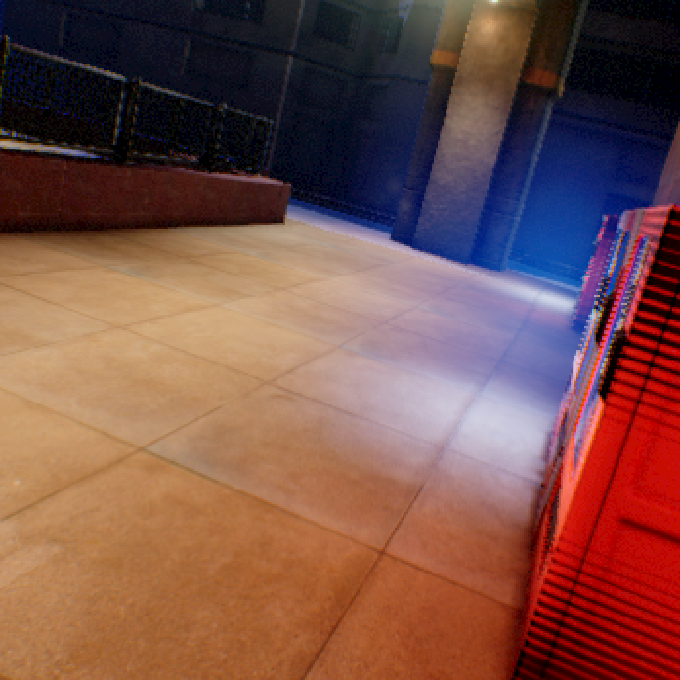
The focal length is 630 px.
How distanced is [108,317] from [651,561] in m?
4.88

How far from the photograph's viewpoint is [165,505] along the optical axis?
3342 mm

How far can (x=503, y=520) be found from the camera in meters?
3.89

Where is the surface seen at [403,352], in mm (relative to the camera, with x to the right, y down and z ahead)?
(726, 119, 6854)

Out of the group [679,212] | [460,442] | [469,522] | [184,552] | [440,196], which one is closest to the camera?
[679,212]

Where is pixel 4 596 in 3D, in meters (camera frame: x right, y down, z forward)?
(-1.26, 0.96, 2.59)

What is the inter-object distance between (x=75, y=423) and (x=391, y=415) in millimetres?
2316

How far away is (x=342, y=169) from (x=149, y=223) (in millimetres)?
21696

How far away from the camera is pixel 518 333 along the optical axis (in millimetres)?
9174

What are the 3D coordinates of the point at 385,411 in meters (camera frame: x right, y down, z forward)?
(0.40, 0.57, 5.16)

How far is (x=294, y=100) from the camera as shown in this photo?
28.6m

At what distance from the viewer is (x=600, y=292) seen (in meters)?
4.31

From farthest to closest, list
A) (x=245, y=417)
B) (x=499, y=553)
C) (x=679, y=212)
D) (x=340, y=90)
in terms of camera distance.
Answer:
(x=340, y=90) > (x=245, y=417) > (x=499, y=553) > (x=679, y=212)

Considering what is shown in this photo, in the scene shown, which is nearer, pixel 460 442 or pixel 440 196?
pixel 460 442

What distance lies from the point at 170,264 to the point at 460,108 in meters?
9.48

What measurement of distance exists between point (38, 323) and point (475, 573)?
3.97 metres

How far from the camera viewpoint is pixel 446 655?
2.73 m

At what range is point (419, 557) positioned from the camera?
11.0 ft

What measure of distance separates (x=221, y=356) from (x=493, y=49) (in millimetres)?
12104

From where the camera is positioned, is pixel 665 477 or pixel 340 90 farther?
pixel 340 90

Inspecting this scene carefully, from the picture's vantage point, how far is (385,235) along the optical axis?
57.2 feet

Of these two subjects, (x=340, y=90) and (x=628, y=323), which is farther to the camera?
(x=340, y=90)

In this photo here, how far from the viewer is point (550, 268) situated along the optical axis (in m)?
23.6
